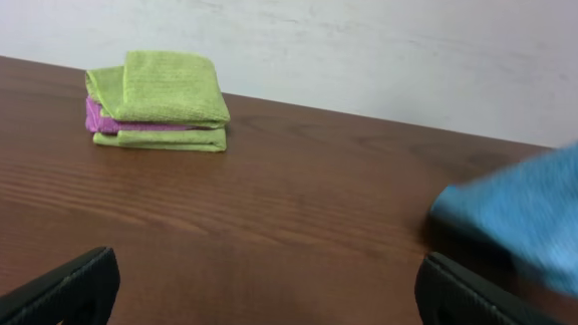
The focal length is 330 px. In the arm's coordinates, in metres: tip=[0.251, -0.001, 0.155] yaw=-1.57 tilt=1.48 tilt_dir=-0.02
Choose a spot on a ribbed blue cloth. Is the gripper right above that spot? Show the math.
Ribbed blue cloth: pixel (518, 209)
Where the gripper would land: below the picture
Gap right in the picture ≈ 0.237 m
Gap up in the picture ≈ 0.151 m
Picture right, in the arm's axes = (cos(yaw), sin(yaw)) = (cos(-1.57), sin(-1.57)) = (0.001, -1.000)
Picture up, in the arm's axes = (-sin(yaw), cos(yaw)) = (1.000, 0.001)
Move = gap right * picture right + gap up * picture up = 0.237 * (0.001, -1.000) + 0.151 * (1.000, 0.001) = (0.151, -0.237) m
Goal = tip + move = (0.251, -0.001) + (0.151, -0.237) = (0.402, -0.238) m
Length of the move = sqrt(0.151^2 + (-0.237)^2) = 0.281 m
Lined up (within 0.02 m)? 0.281 >= 0.02, so no
